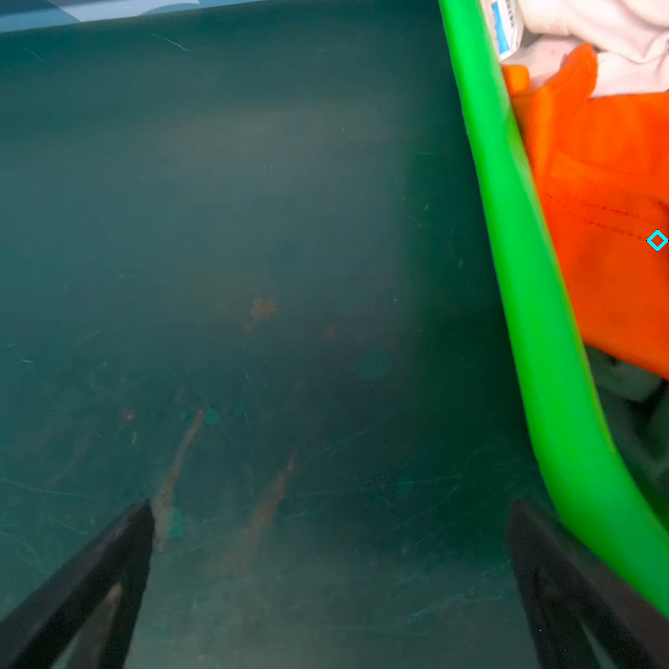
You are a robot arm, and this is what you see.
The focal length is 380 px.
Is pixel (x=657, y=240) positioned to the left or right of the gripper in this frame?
Easy: right.

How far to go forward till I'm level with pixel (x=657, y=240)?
2.7 inches more.

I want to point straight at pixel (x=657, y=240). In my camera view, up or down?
Move the hand up.

